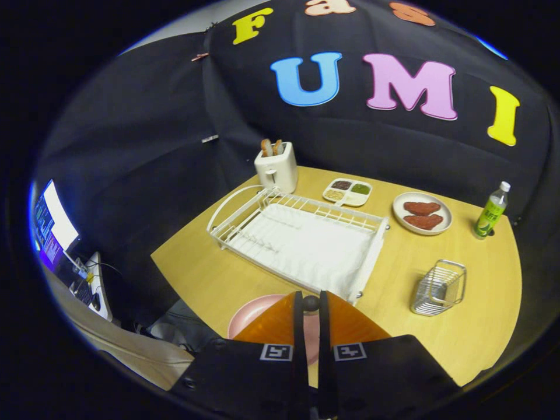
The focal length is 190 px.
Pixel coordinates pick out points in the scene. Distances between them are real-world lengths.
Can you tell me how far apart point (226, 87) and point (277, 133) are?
462 mm

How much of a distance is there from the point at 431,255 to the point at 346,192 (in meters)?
0.369

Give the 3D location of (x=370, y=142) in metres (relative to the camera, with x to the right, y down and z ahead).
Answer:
(0.346, -0.314, 0.654)

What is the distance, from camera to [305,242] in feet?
1.583

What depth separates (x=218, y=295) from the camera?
40.4 cm

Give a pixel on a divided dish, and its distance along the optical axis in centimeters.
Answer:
(347,192), 61.6 centimeters

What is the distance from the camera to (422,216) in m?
0.452

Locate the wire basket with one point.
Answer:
[440, 289]

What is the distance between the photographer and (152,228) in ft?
2.795

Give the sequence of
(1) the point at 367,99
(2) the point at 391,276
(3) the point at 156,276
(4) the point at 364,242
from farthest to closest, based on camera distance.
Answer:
(3) the point at 156,276 → (1) the point at 367,99 → (4) the point at 364,242 → (2) the point at 391,276

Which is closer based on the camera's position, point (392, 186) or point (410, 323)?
point (410, 323)

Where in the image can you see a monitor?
(55,224)

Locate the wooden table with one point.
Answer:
(478, 326)

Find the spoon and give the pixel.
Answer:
(310, 303)

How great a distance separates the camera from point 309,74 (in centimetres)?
57.9

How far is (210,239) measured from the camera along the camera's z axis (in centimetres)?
58.6

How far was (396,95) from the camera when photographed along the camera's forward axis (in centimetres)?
47.1

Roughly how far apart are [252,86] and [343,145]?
56.1 cm

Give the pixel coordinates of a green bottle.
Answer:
(491, 213)

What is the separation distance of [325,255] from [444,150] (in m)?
0.637

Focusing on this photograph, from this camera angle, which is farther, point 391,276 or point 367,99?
point 367,99

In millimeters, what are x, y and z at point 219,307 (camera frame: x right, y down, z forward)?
(-151, 252, 375)

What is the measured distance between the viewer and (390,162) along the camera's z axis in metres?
0.656
